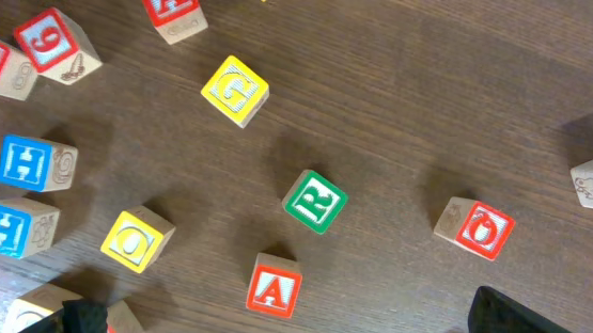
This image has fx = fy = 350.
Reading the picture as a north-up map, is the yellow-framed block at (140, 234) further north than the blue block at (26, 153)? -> No
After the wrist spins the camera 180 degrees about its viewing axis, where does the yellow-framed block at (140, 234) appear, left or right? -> Right
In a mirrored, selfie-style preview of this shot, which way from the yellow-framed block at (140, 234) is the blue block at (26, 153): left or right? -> Right
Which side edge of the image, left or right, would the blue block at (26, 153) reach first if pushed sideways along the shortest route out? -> Left
